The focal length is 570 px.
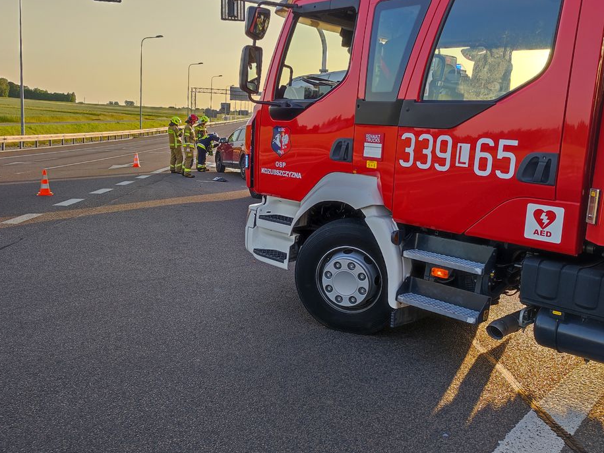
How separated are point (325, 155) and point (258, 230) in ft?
3.80

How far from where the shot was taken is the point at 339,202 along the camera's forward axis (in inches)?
180

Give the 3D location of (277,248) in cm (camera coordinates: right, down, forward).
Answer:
(-22, 20, 521)

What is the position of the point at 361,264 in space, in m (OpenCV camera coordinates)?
(0.46, 0.29, 4.41)

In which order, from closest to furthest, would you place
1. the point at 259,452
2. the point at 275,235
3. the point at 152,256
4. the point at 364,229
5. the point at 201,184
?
the point at 259,452
the point at 364,229
the point at 275,235
the point at 152,256
the point at 201,184

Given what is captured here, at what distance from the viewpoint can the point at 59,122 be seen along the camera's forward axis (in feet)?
200

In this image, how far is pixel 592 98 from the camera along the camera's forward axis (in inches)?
122

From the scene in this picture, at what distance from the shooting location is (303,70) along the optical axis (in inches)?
193

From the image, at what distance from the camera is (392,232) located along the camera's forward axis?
410cm

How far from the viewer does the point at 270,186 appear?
5.14 meters

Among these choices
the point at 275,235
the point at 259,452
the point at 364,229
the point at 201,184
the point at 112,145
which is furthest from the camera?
the point at 112,145

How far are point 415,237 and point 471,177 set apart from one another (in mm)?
709

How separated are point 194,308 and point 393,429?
241cm

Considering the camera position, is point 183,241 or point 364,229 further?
point 183,241

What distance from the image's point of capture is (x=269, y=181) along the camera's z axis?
5134mm

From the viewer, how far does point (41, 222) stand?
8837 millimetres

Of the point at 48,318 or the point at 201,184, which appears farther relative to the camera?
the point at 201,184

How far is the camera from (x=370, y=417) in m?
3.25

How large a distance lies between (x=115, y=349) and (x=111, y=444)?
4.21 ft

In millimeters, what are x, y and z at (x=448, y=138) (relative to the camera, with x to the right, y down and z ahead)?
(945, -570, 3696)

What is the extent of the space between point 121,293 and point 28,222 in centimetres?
424

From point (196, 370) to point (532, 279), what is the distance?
2.16 m

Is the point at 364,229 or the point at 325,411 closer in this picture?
the point at 325,411
